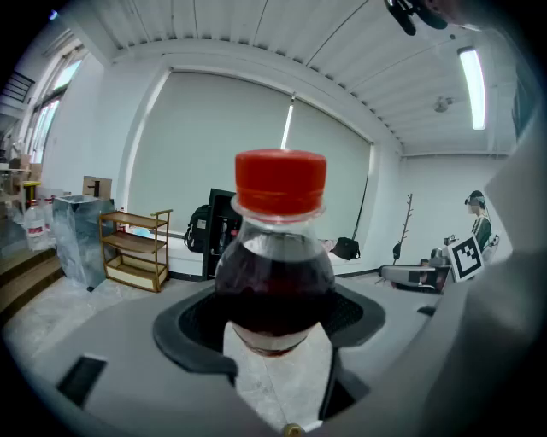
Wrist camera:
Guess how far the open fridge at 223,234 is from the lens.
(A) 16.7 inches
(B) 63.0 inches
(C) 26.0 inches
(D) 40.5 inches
D

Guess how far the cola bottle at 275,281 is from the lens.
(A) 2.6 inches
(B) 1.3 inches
A

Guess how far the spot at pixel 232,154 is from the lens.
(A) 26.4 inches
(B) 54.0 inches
B

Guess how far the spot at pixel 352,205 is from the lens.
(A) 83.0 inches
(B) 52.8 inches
A

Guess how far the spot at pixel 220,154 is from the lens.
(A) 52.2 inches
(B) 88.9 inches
A

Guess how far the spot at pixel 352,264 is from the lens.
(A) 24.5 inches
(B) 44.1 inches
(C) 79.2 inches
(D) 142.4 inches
C

